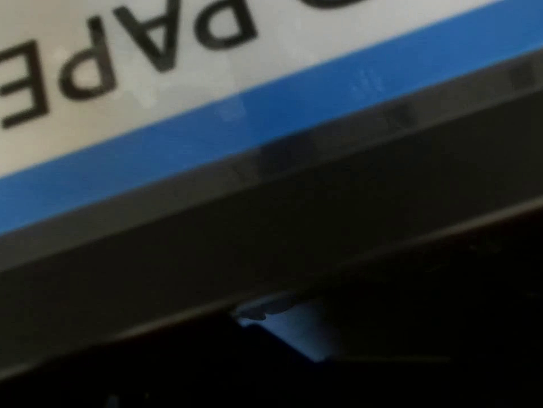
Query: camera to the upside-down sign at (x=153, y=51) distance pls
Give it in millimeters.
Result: Around 81 millimeters.
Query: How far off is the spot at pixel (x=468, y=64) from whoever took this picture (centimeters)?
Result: Roughly 7.4 centimeters from the viewpoint.
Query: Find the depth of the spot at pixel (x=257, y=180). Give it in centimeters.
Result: Estimated at 7.3 centimeters.
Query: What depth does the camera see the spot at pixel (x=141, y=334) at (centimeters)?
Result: About 7.0 centimeters.
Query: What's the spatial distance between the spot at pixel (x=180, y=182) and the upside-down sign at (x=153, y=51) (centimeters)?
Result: The distance is about 2.8 centimeters.
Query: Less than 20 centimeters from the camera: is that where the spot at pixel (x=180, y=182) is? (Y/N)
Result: Y.
